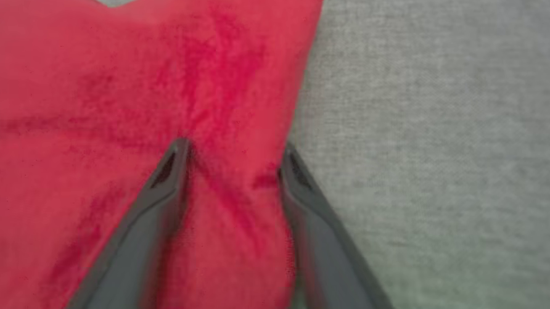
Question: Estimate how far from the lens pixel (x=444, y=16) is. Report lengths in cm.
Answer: 11.0

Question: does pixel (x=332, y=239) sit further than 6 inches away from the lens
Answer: Nope

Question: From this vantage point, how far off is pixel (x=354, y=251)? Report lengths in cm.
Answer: 7.2

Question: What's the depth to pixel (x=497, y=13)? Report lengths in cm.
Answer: 10.8

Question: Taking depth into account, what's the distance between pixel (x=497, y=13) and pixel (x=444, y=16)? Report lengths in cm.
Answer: 1.7

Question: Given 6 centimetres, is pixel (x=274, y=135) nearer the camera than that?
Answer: Nope

